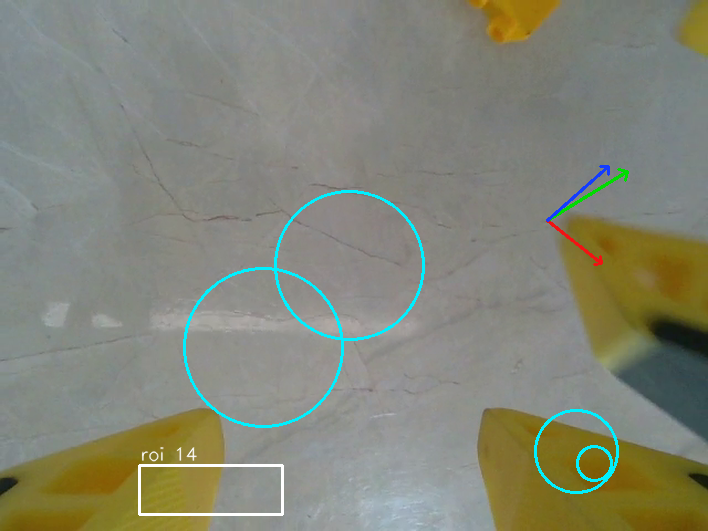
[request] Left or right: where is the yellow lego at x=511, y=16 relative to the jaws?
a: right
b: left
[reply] a
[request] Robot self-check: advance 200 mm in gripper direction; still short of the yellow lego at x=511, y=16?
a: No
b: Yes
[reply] a
